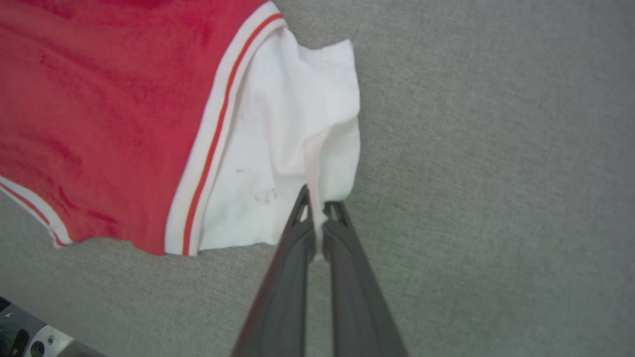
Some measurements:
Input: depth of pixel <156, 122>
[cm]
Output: 14.4 cm
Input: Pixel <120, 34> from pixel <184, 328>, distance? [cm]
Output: 19.0 cm
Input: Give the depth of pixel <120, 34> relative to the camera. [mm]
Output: 151 mm
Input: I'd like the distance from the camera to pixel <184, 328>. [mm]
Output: 142 mm
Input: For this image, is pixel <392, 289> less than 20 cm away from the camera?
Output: yes
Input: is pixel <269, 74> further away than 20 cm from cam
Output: no
